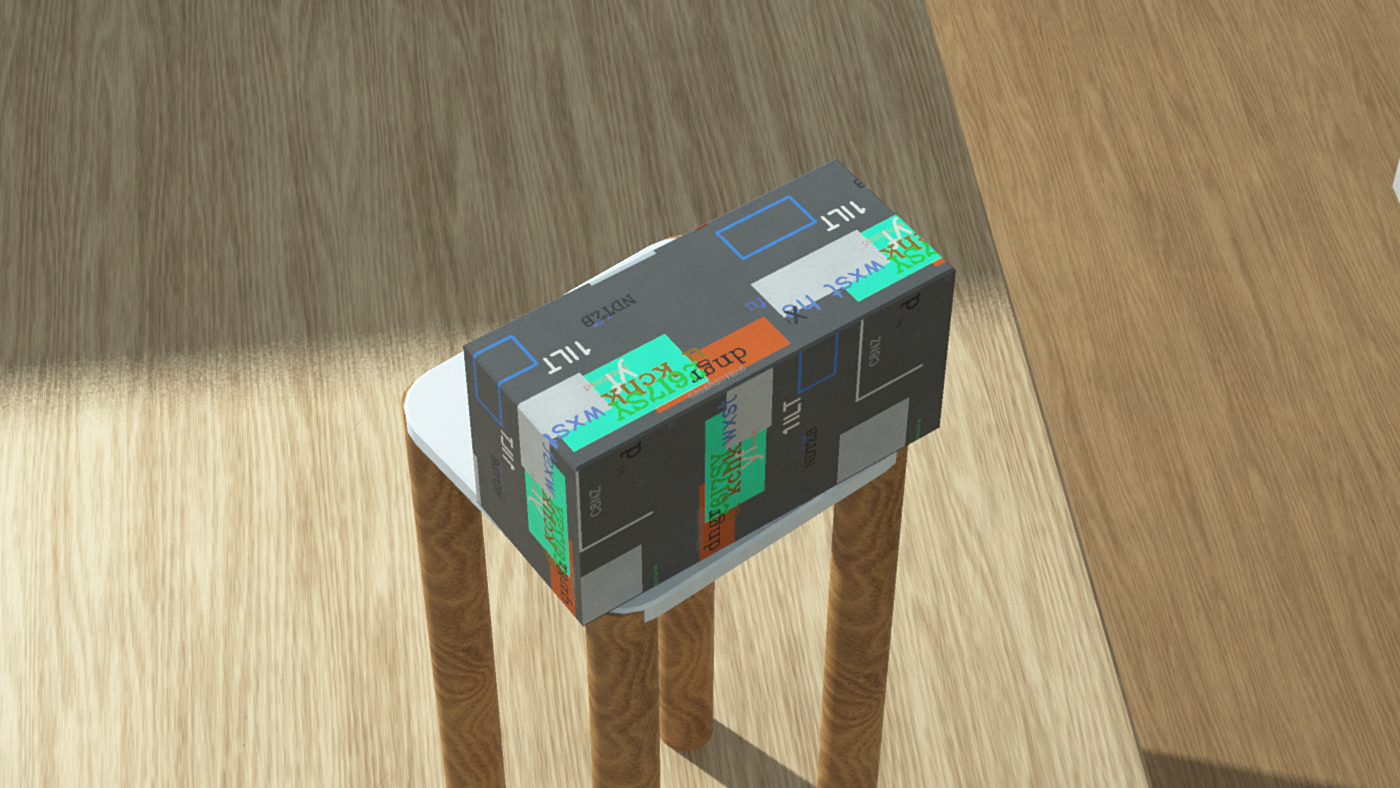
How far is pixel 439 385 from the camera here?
823 millimetres

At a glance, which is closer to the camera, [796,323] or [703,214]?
[796,323]

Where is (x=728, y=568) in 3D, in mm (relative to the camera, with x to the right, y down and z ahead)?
(8, 49, 785)

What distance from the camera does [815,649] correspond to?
1.075 m

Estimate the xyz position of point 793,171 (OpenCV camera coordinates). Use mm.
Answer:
(42, -101, 1252)

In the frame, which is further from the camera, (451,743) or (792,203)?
(451,743)

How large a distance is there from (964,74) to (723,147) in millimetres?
1368

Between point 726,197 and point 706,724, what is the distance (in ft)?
0.967

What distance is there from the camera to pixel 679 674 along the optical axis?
3.302 ft

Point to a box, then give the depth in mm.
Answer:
[708,387], 732 mm

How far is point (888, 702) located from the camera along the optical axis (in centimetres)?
105.8

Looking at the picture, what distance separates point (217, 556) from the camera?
43.47 inches

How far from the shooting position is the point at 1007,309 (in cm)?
119.5

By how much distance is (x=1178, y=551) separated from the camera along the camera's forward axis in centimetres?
221.8

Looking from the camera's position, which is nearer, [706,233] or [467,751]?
[706,233]

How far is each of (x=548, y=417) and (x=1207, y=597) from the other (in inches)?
60.46

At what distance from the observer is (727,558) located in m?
0.781

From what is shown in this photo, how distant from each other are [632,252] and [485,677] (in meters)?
0.345
